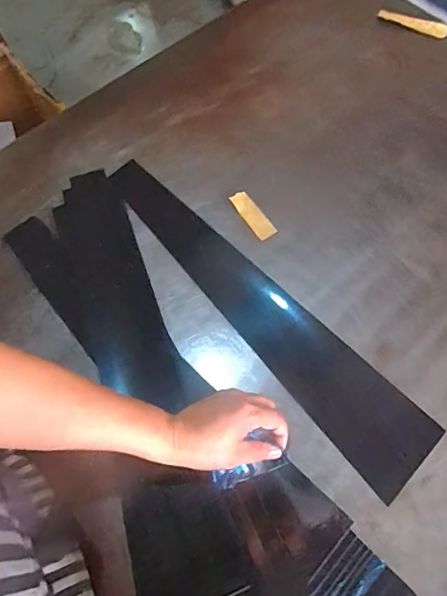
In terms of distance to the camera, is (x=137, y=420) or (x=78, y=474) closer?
(x=137, y=420)

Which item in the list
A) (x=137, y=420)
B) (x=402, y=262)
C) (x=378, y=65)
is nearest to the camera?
(x=137, y=420)

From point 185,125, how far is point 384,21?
0.429 meters

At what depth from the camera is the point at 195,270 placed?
0.606 m

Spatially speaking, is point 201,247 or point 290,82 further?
point 290,82

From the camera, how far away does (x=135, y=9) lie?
2.041 metres

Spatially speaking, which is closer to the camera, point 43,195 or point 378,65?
point 43,195

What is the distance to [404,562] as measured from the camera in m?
0.457

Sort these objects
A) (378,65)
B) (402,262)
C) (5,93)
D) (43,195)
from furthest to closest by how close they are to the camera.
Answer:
1. (5,93)
2. (378,65)
3. (43,195)
4. (402,262)

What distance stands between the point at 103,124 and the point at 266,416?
0.531 metres

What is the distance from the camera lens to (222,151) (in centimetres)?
67.9

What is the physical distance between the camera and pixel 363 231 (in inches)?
23.91

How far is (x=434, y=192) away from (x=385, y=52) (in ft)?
1.008

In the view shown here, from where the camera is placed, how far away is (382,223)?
610 millimetres

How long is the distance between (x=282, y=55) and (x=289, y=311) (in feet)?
1.577

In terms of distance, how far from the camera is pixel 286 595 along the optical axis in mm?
446

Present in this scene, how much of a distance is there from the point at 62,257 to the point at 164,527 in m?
0.361

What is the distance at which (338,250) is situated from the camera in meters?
0.600

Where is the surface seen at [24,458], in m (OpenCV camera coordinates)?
(-0.198, 0.159, 0.478)

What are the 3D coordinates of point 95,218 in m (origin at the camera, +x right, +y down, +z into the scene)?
(-0.178, -0.112, 0.641)

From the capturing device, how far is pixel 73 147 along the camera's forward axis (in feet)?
2.316

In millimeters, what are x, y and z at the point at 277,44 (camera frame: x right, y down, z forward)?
(97, -452, 782)

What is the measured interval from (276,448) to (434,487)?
17.4 centimetres
